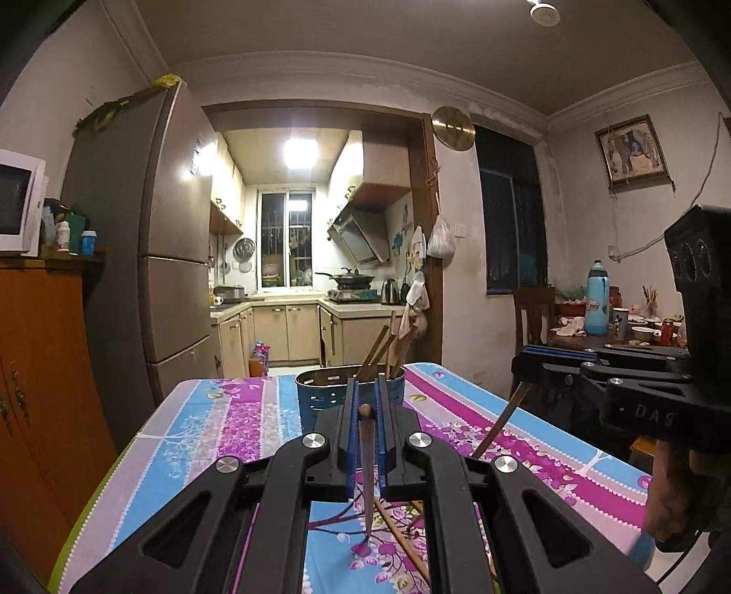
point (465, 355) camera distance	1.77 m
point (277, 237) camera distance	3.58 m
point (309, 282) camera distance	3.76 m
point (327, 241) camera distance	3.65 m
